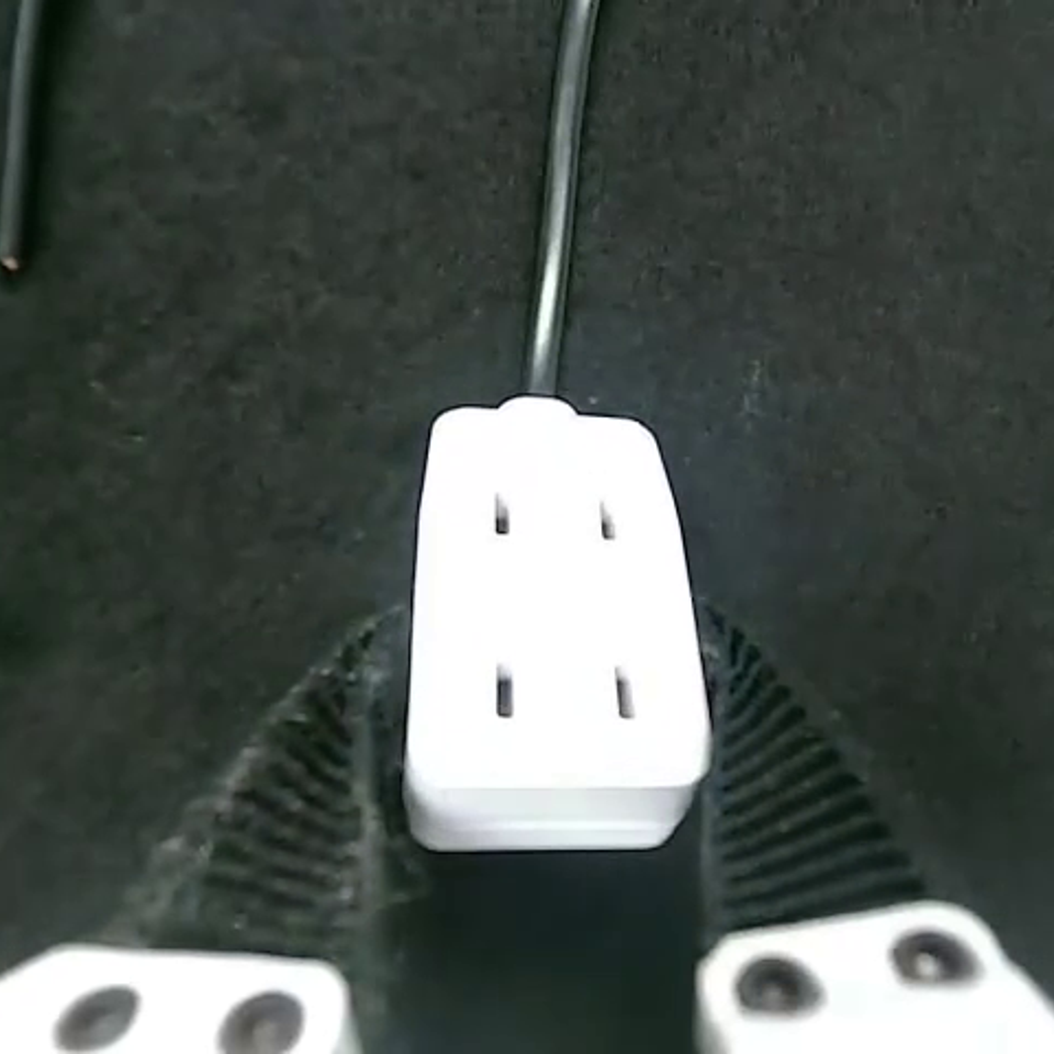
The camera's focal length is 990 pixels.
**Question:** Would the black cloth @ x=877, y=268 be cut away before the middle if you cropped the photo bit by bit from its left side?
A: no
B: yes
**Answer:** A

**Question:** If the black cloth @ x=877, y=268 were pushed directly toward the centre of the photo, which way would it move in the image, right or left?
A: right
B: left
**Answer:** B

